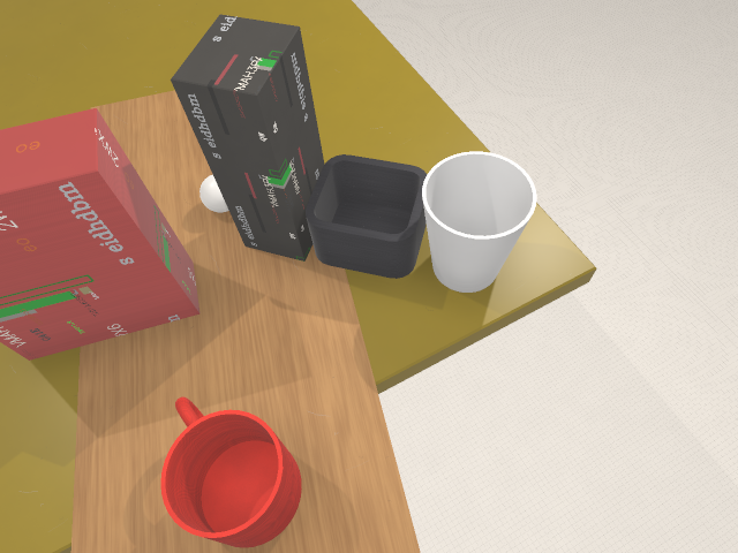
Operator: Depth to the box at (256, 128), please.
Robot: 37.8 centimeters
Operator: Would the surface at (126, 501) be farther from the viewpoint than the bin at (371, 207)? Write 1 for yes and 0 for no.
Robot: 0
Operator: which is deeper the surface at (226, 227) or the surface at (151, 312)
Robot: The surface at (226, 227)
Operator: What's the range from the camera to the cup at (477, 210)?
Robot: 49.3 centimeters
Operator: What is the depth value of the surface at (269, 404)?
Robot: 45.1 centimeters
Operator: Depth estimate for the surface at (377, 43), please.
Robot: 69.7 centimeters
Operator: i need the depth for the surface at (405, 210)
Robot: 54.7 centimeters
